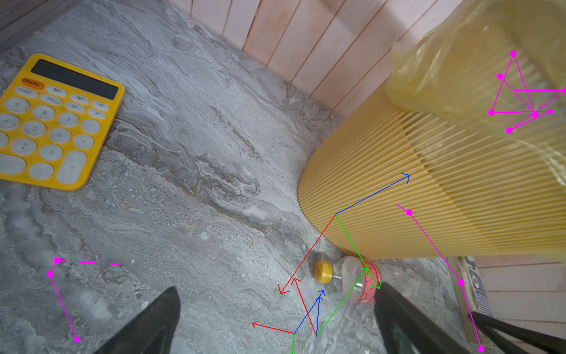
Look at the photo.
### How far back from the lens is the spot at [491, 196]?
Roughly 171 mm.

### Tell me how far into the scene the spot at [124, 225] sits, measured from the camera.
Roughly 219 mm.

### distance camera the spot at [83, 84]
Roughly 236 mm.

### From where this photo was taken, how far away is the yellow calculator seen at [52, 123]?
Roughly 210 mm.

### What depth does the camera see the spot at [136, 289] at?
Roughly 205 mm.

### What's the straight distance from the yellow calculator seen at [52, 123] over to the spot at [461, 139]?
Roughly 393 mm.

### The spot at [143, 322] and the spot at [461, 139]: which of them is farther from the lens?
The spot at [461, 139].

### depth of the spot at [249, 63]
Roughly 429 mm.

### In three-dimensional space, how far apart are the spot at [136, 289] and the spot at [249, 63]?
Roughly 419 mm.

